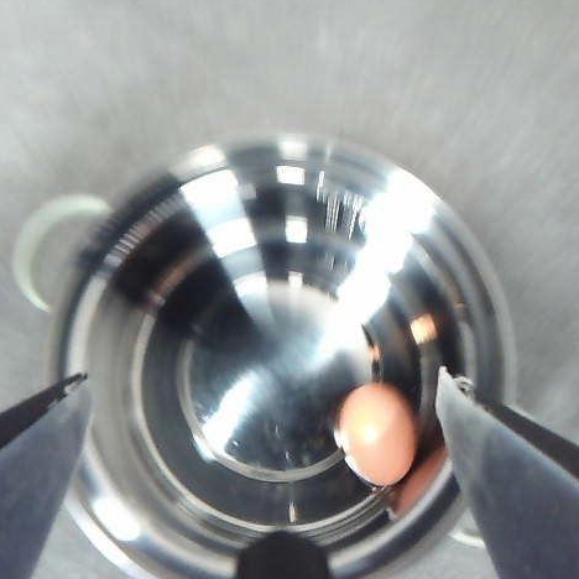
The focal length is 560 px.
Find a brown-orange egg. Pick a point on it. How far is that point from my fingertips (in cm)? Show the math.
Where the fingertips would meet: pixel (275, 388), depth ≈ 13.4 cm
Brown-orange egg: pixel (377, 434), depth ≈ 31.1 cm
Forward = object depth - fingertip depth = 31.1 - 13.4 = 17.7 cm
Right of the fingertips ≈ 5.7 cm
Down from the fingertips ≈ 6.0 cm
Distance = sqrt(forward^2 + right^2 + down^2) = sqrt(17.7^2 + 5.7^2 + 6.0^2) = 19.5 cm
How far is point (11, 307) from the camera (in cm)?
42.8
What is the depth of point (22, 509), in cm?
9.8
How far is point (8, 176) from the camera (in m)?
0.454
